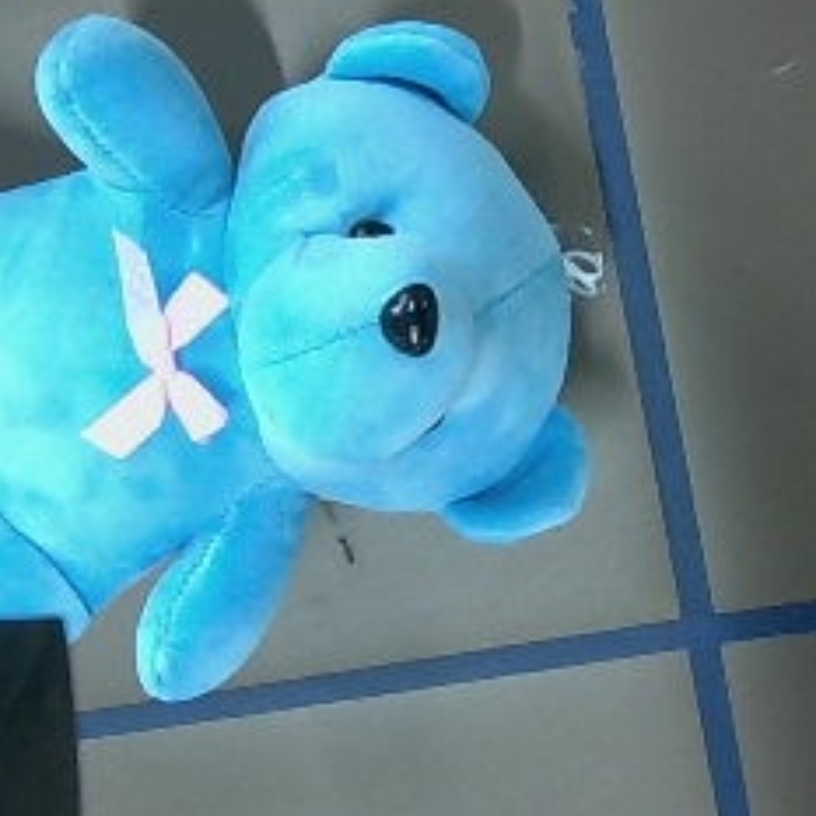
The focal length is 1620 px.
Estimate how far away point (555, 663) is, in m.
0.481
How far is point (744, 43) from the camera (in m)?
0.449
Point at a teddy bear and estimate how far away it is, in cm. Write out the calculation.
Location: (211, 369)
Opposite edges: (40, 56), (288, 578)
Size in the image = √((288 - 40)² + (578 - 56)²) = 578 px
Physical size ≈ 15.3 cm
Distance from the camera = focal length × physical size / size in the image = 1620 × 15.3 / 578 = 42.9 cm
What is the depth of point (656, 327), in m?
0.463
